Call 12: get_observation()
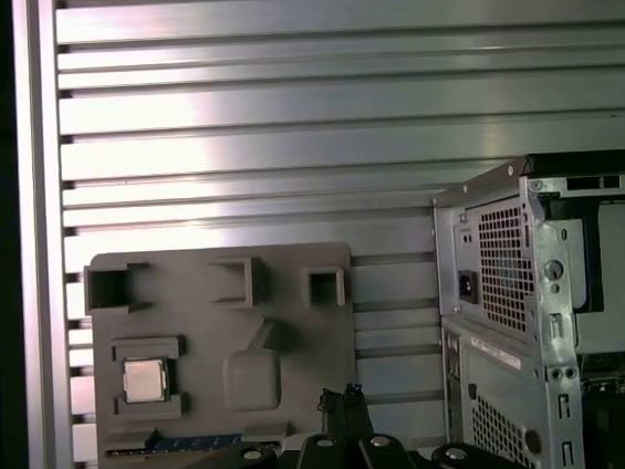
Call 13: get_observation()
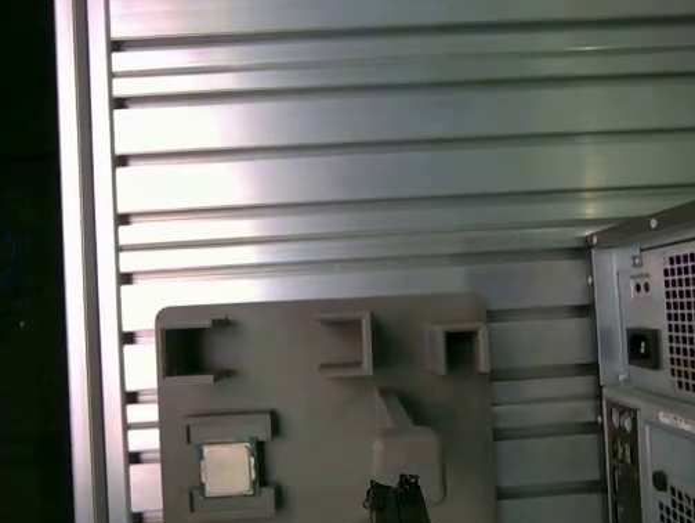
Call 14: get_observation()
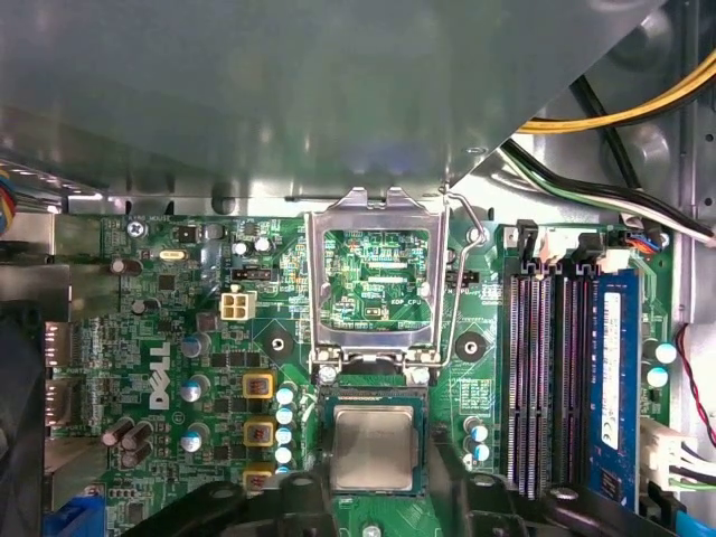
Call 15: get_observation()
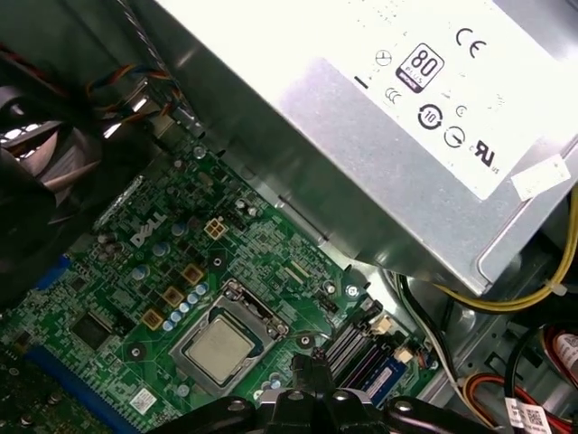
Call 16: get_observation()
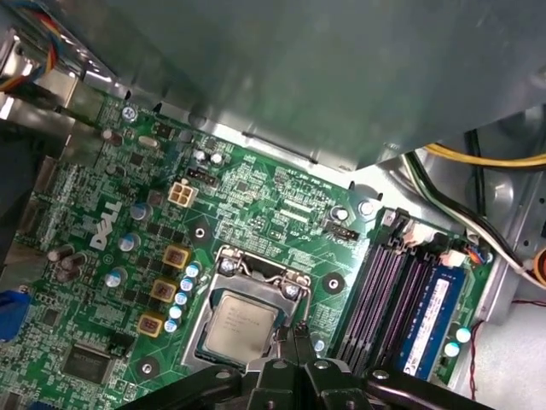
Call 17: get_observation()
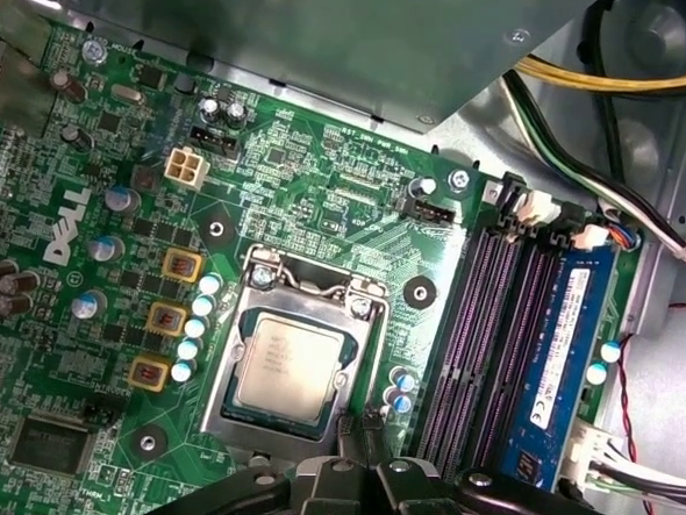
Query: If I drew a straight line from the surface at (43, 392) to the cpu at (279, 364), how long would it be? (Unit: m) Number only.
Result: 0.077
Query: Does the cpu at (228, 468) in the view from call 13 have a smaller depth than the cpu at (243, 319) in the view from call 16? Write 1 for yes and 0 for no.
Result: 0
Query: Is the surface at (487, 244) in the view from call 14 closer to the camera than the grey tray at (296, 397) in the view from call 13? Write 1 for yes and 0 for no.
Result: 1
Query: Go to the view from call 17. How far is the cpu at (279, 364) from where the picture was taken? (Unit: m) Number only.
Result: 0.153
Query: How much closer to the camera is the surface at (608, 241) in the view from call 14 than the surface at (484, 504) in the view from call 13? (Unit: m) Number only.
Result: 0.177
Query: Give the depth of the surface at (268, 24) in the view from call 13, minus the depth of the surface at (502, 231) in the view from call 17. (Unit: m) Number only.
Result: 0.225
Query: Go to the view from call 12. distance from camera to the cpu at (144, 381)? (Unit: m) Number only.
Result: 0.352
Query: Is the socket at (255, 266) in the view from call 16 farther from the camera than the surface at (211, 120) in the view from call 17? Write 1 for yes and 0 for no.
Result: 1
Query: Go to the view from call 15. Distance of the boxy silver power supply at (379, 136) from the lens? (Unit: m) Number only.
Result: 0.091
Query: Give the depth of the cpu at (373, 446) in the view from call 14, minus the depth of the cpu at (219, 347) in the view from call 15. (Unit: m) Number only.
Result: -0.051
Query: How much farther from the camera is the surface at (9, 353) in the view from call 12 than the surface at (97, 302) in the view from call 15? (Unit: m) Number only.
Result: 0.985
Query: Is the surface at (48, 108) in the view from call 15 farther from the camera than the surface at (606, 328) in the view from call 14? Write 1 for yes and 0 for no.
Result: 0
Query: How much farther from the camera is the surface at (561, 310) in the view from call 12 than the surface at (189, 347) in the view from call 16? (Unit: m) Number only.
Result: 0.035
